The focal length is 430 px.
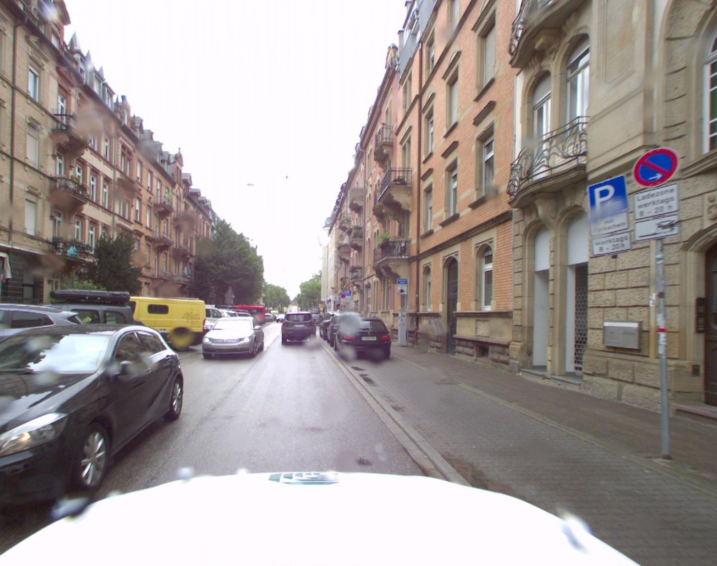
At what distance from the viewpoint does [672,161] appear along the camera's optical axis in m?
5.18

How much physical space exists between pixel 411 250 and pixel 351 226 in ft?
57.5

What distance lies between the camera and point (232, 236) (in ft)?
178

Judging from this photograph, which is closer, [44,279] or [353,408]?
[353,408]

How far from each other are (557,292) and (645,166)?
5034 mm

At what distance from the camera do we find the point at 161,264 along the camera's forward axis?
1670 inches

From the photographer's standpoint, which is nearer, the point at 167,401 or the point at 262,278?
the point at 167,401

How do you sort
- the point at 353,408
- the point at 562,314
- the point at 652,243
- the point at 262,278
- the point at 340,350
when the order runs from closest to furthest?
the point at 353,408 → the point at 652,243 → the point at 562,314 → the point at 340,350 → the point at 262,278

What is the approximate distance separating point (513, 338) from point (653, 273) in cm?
453

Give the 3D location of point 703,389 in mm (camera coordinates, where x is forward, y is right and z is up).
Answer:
(6974, 4945, -1576)

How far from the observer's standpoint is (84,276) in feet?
81.0

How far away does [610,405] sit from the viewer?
730 cm

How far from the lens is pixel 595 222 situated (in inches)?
230

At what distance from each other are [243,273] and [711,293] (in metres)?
50.0

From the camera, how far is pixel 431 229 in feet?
60.7

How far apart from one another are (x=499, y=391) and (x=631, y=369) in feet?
6.74

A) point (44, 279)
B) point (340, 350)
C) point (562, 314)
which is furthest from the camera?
point (44, 279)

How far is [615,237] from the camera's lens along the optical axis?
5661mm

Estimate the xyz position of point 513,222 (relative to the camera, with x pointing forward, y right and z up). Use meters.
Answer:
(11.89, 3.87, 1.51)

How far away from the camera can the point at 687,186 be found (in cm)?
719

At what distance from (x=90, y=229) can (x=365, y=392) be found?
28.1 metres

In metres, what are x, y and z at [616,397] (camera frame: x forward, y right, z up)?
(7.93, 4.31, -1.96)

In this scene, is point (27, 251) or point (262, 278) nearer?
point (27, 251)
